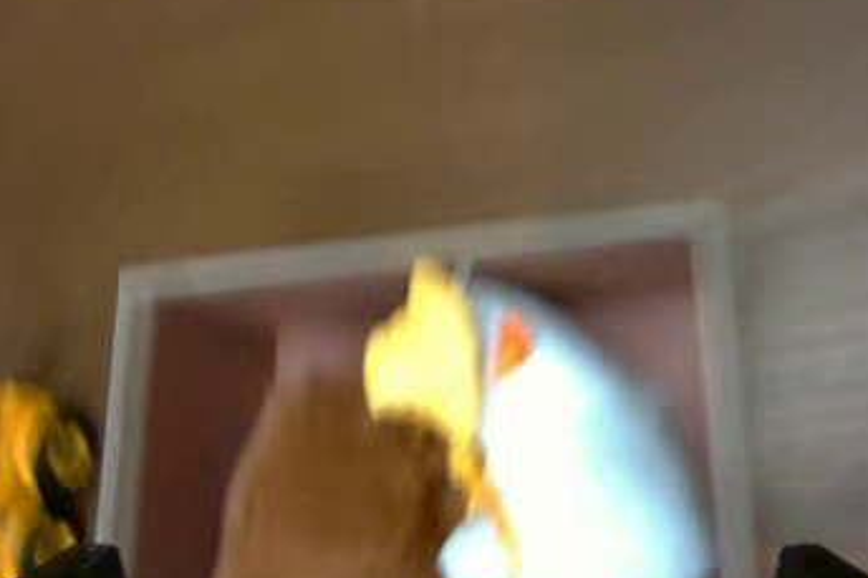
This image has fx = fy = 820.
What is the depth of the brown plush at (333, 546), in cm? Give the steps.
Real span ≈ 6.9 cm
Opposite edges: (215, 573), (454, 520)
Span in pixels = √((454 − 215)² + (573 − 520)²) = 245 px
Depth = focal length × real span ÷ span in pixels = 820 × 6.9 ÷ 245 = 23.1 cm
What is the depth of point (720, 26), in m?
0.29
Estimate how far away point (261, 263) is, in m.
0.25
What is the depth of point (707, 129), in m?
0.29
